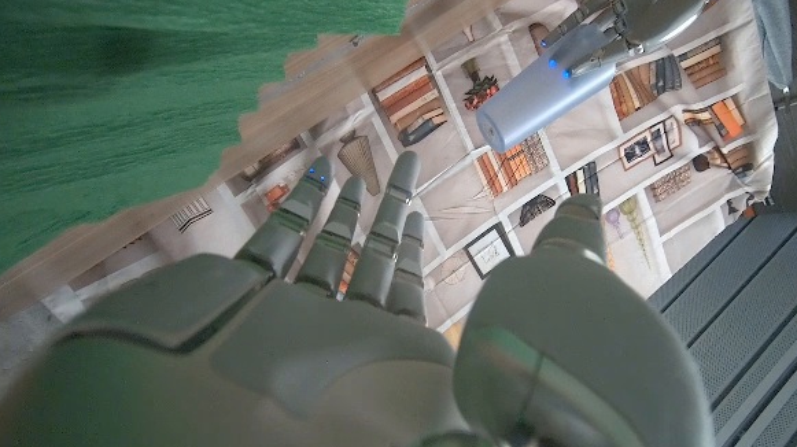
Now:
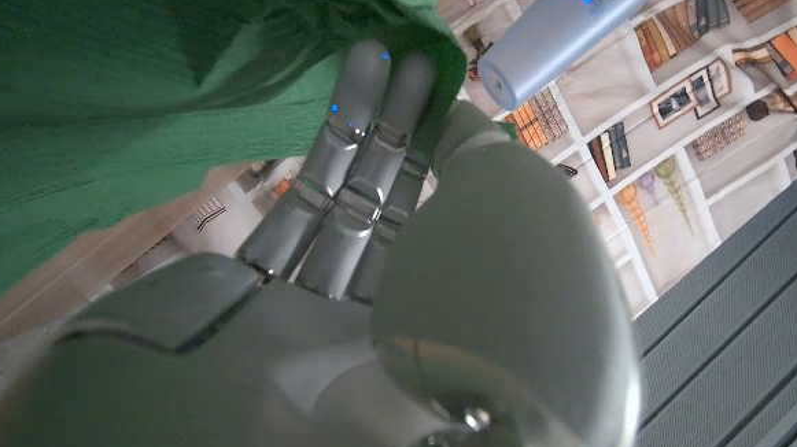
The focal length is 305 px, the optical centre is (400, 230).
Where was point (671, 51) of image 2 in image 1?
[636, 104]
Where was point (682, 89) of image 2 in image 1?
[643, 138]
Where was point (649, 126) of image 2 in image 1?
[616, 168]
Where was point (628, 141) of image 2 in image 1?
[599, 179]
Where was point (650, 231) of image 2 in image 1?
[615, 261]
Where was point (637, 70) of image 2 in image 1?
[608, 117]
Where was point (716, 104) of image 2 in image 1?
[670, 154]
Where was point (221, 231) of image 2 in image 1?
[207, 232]
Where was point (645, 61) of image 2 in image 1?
[615, 110]
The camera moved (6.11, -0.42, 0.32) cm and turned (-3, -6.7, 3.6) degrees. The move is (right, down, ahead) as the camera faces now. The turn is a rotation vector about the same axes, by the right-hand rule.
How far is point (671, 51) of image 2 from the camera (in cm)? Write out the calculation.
In image 1: (636, 104)
Lens distortion: small, but non-square pixels can throw off triangulation
Depth: about 71.0 cm
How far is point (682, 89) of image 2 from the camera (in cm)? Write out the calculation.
In image 1: (643, 138)
Lens distortion: small, but non-square pixels can throw off triangulation
Depth: about 72.5 cm
